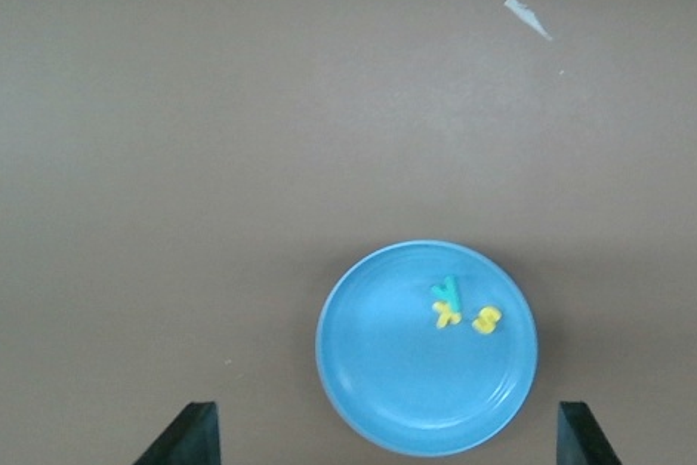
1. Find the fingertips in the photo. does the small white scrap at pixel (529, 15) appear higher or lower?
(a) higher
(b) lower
a
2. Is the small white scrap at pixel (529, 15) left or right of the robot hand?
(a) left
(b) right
b
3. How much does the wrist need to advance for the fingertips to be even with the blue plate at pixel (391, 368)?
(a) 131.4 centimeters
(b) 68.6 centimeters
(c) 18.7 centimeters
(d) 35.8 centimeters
d
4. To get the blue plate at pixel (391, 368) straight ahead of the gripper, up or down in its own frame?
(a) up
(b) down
b
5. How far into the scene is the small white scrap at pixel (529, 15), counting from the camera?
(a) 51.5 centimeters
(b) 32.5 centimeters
a
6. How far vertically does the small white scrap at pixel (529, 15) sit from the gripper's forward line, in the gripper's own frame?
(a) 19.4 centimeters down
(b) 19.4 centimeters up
b
